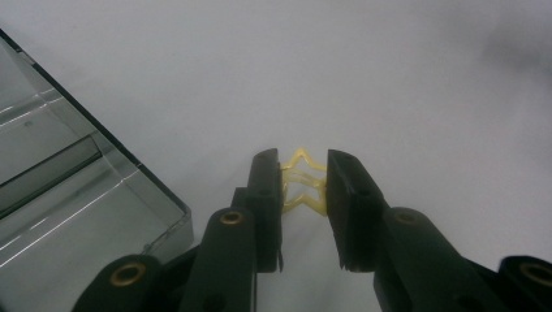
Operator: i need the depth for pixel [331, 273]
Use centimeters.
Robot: 13.2cm
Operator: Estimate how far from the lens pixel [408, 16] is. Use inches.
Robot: 10.5in
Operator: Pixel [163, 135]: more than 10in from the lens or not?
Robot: nope
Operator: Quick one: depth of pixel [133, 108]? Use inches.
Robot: 6.2in
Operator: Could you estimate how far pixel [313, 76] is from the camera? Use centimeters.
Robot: 19.9cm
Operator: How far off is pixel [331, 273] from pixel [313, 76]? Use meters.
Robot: 0.130m
